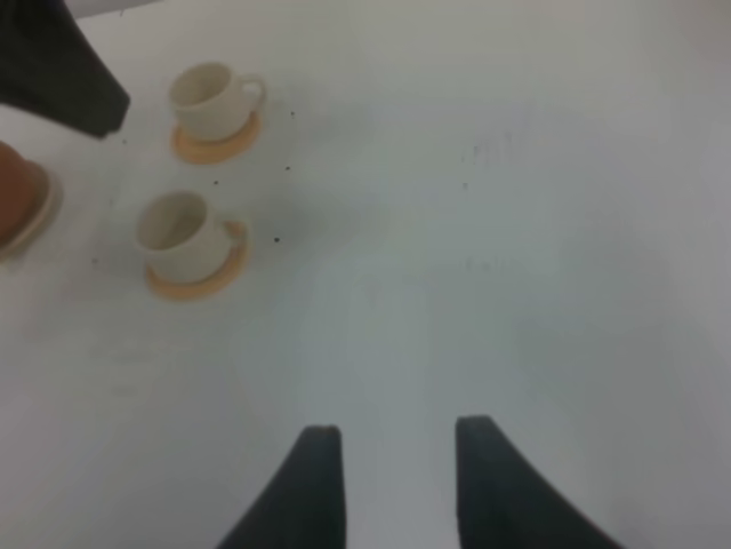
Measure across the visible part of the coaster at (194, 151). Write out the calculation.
Real span ≈ 6.8 cm
Edge pixels: (172, 149), (259, 133)
Apparent span = √((259 - 172)² + (149 - 133)²) = 88 px
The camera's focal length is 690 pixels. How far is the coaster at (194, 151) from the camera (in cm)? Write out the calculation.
Distance = focal length × real span / apparent span = 690 × 6.8 / 88 = 53.3 cm
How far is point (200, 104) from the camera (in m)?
0.47
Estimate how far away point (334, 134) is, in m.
0.49
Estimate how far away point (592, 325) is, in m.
0.35
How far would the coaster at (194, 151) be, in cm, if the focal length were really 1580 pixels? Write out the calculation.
Distance = focal length × real span / apparent span = 1580 × 6.8 / 88 = 122.1 cm
